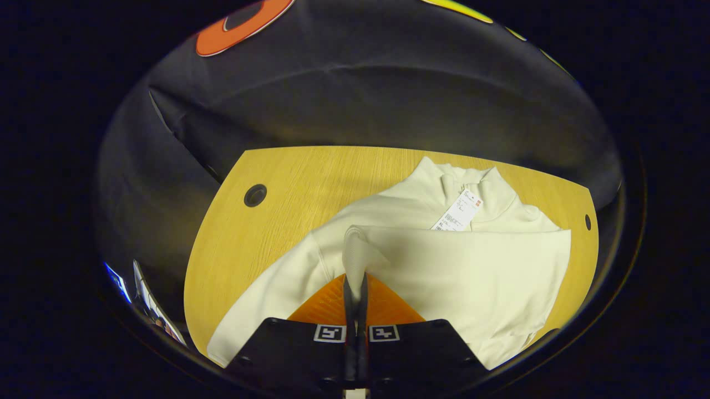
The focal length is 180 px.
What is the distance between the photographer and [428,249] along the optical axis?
21.5 cm

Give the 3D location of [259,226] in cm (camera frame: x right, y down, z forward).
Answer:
(-20.6, 5.4, 33.3)

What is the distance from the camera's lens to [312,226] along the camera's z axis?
0.311m

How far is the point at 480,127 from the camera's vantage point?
0.268 meters

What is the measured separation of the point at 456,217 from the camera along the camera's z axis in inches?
9.94

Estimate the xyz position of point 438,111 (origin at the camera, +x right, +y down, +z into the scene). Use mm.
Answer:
(156, -202, 270)

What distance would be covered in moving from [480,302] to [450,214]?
16.7 cm

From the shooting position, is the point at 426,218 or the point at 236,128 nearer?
the point at 426,218

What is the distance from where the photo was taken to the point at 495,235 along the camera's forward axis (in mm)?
213

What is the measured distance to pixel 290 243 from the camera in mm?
299

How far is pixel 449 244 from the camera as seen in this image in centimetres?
21.6

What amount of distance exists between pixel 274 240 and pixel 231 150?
449 millimetres

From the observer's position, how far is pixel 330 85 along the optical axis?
0.265 meters

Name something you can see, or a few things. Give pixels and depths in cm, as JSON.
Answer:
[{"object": "cream garment", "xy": [471, 266], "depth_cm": 19.5}]

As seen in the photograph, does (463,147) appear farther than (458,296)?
Yes

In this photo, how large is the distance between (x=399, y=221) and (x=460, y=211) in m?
0.107

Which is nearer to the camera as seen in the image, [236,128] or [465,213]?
[465,213]

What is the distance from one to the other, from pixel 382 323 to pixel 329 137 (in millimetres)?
425
